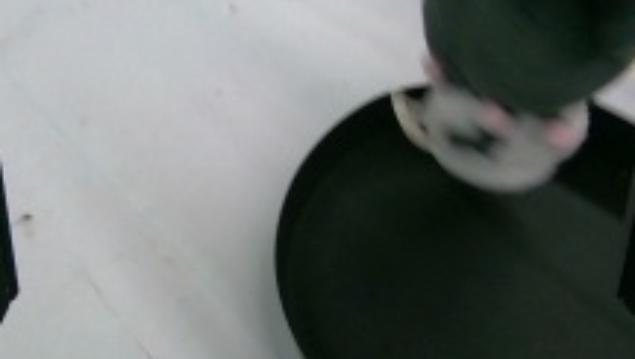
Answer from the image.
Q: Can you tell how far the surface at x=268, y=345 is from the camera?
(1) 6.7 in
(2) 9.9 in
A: 2
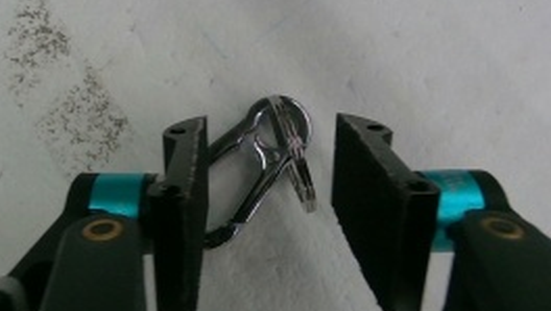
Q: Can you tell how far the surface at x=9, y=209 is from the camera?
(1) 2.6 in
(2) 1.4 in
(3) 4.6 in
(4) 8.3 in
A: 3
